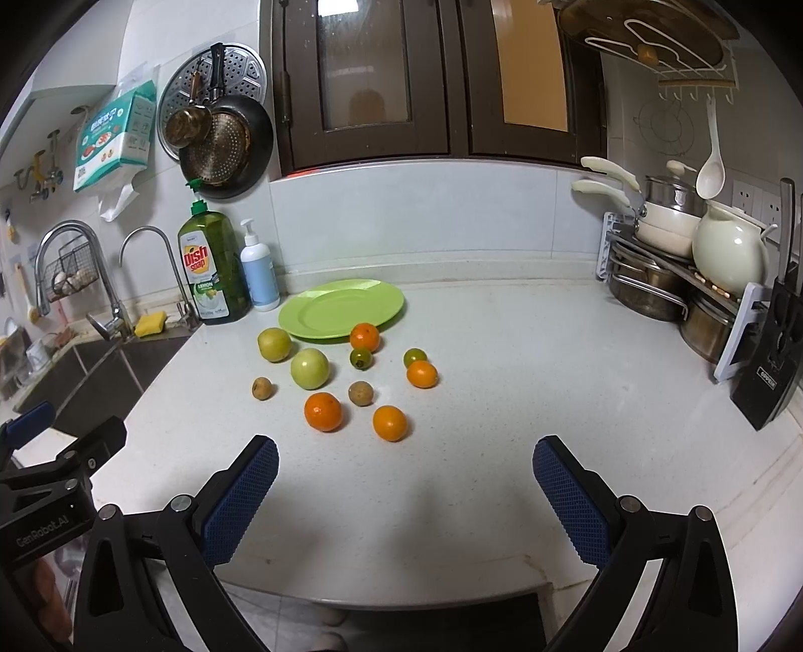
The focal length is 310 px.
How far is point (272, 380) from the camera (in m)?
0.388
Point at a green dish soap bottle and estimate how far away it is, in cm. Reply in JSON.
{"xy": [207, 245], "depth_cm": 45.6}
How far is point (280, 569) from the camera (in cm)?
18.2
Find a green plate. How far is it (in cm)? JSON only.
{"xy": [327, 311], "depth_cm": 54.1}
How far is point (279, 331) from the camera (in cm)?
41.3
